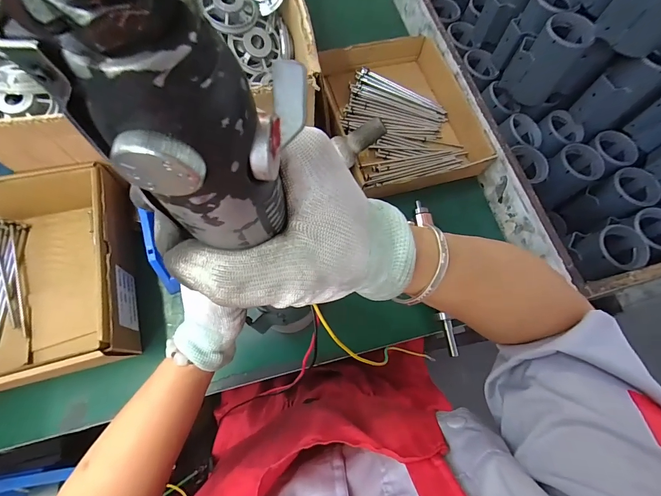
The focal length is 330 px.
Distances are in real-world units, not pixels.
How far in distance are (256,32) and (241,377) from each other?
1.631ft

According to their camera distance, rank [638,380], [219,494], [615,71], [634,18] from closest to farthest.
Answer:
[638,380] < [219,494] < [634,18] < [615,71]

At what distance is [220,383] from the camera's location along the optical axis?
17.97 inches

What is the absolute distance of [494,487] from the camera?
0.634 ft

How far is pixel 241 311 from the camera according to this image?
26.5 cm

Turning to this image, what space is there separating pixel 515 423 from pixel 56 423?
0.530m

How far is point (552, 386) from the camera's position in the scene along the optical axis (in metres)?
0.224

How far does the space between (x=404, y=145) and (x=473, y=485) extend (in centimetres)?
51.6

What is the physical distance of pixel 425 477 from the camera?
21.2 centimetres

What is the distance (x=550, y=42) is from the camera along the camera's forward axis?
54.8 cm

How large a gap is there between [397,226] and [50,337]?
53.0 centimetres

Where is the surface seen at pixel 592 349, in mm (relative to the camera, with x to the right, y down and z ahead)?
(176, 68, 222)

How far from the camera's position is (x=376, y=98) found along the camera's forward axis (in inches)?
24.90

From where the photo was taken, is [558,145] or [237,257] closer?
[237,257]

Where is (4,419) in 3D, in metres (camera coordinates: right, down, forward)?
(-0.422, 0.221, 0.422)

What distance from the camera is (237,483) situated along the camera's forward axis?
0.845 ft

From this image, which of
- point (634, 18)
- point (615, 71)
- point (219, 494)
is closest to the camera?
point (219, 494)

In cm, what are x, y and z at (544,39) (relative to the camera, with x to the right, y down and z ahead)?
(36.7, -35.8, 56.4)

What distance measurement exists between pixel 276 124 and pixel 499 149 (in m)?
0.560

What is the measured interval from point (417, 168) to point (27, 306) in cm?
62.0

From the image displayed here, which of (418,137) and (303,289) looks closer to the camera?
(303,289)

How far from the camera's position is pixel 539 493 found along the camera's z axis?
0.178 meters

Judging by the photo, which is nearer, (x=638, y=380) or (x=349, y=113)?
(x=638, y=380)
